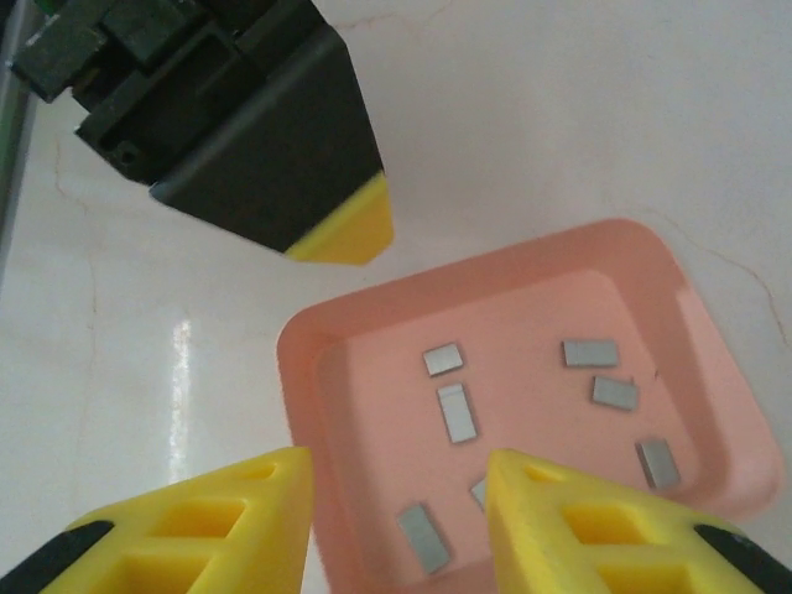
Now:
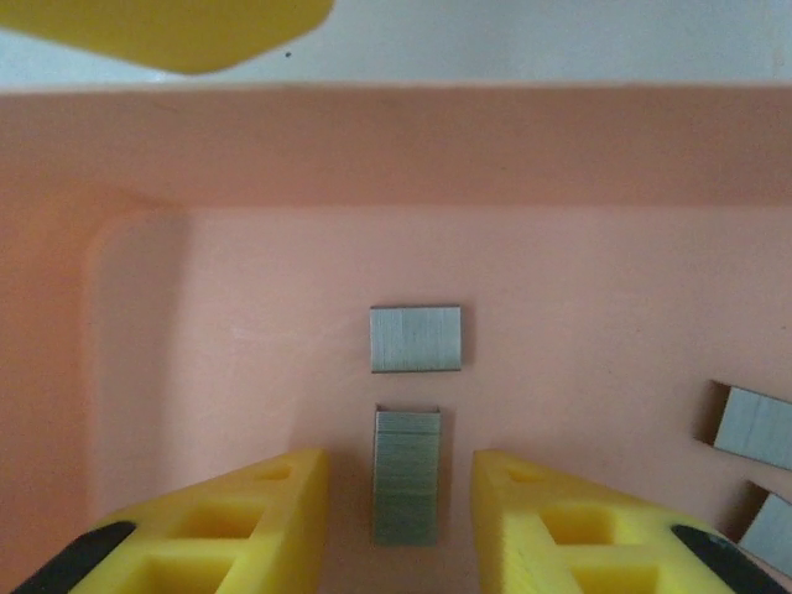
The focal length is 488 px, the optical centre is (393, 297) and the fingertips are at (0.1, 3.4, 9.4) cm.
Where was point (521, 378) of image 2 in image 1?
[487, 363]
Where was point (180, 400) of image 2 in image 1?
[358, 411]
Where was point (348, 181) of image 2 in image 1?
[405, 307]
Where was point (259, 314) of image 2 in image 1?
[381, 369]
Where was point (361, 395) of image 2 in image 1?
[429, 388]
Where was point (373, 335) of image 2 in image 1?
[427, 363]
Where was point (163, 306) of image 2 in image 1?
[343, 377]
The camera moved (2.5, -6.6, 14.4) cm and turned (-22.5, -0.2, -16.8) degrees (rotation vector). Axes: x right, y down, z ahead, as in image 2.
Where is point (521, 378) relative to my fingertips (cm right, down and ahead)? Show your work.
In image 1: (487, 363)
Lens distortion: small
With the camera's turn undone = (487, 363) rotated by (22.5, 0.2, 16.8) degrees = (495, 197)
Shift in y = 197 - 378 = -181 px
Pixels from centre = 197 - 297 = -100 px
Depth = (focal length * move down - pixels from centre * move ahead) / shift = (488 * (-6.6) - (-100) * 14.4) / (-181) = (-3220.8 - (-1440)) / (-181) = -1780.8 / (-181) = 9.8 cm
Right of the camera = (x - centre x) * depth / focal length = (521 - 393) * 9.8 / 488 = 2.6 cm
Down from the camera = (y - centre y) * depth / focal length = (378 - 297) * 9.8 / 488 = 1.6 cm
From the fingertips = (right, down, depth) - fingertips = (2.6, 1.6, 9.8) - (0.1, 3.4, 9.4) = (2.5, -1.8, 0.4) cm
Between the fingers? maybe
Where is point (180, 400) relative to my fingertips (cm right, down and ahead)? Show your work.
In image 1: (358, 411)
Lens distortion: small
With the camera's turn undone = (358, 411) rotated by (22.5, 0.2, 16.8) degrees = (357, 205)
Shift in y = 205 - 400 = -195 px
Pixels from centre = 205 - 297 = -92 px
Depth = (focal length * move down - pixels from centre * move ahead) / shift = (488 * (-6.6) - (-92) * 14.4) / (-195) = (-3220.8 - (-1324.8)) / (-195) = -1896 / (-195) = 9.7 cm
Right of the camera = (x - centre x) * depth / focal length = (180 - 393) * 9.7 / 488 = -4.2 cm
Down from the camera = (y - centre y) * depth / focal length = (400 - 297) * 9.7 / 488 = 2.0 cm
From the fingertips = (right, down, depth) - fingertips = (-4.2, 2.0, 9.7) - (0.1, 3.4, 9.4) = (-4.3, -1.4, 0.3) cm
Between the fingers? maybe
